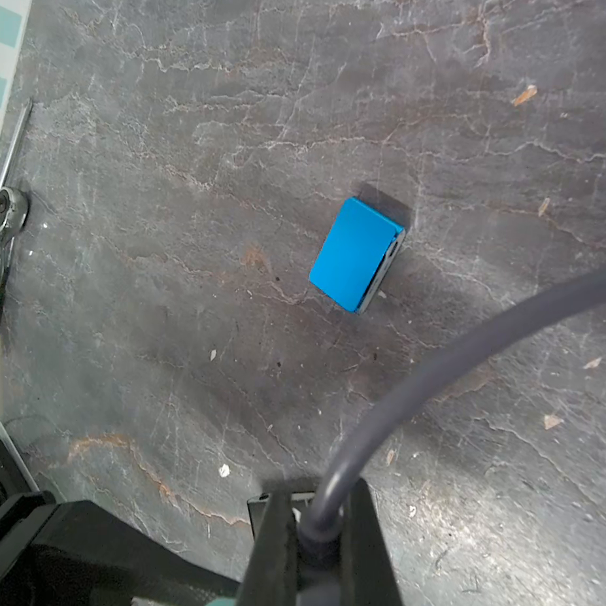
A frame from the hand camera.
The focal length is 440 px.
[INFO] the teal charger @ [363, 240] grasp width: 3 centimeters
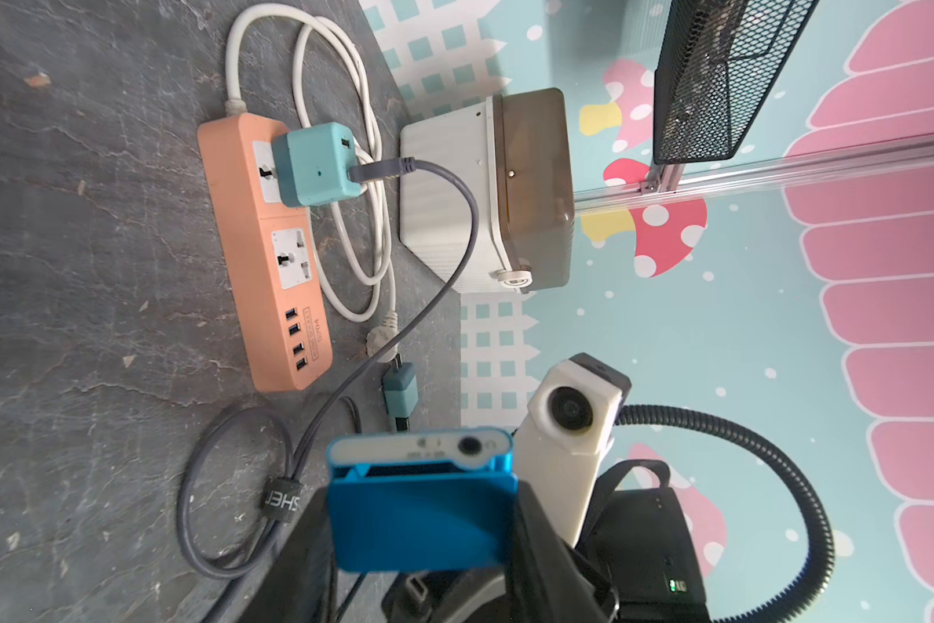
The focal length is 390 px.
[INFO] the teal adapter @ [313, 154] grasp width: 5 centimeters
